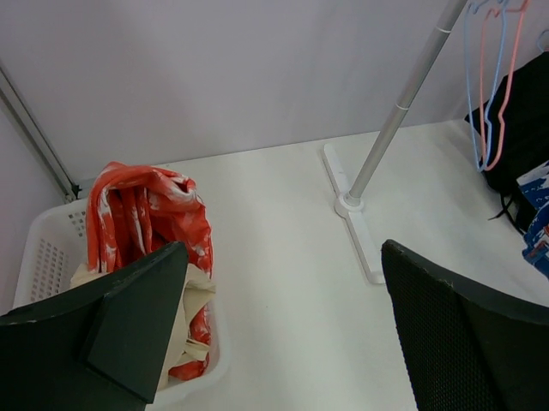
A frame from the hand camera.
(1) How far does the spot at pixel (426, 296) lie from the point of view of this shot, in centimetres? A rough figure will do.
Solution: 10cm
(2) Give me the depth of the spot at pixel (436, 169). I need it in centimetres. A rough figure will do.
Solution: 80cm
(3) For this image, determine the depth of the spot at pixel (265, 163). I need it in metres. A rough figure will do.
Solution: 0.79m
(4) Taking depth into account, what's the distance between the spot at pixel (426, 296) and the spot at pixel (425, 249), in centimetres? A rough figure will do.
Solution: 60cm
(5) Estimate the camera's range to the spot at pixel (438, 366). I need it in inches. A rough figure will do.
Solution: 4in
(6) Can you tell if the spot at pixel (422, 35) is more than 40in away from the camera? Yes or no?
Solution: no
